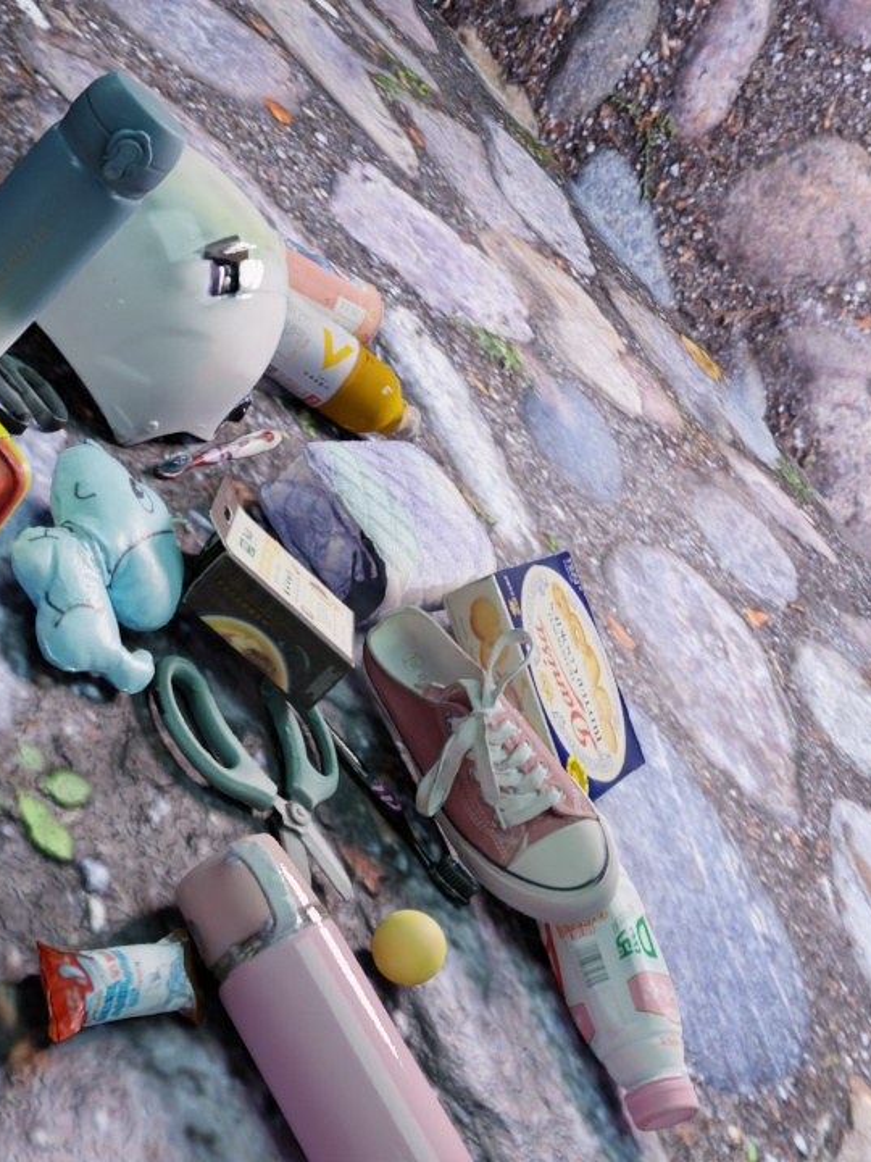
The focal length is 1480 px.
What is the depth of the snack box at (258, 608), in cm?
91.1
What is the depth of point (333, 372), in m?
1.20
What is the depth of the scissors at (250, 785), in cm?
83.7
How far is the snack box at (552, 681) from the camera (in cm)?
110.1
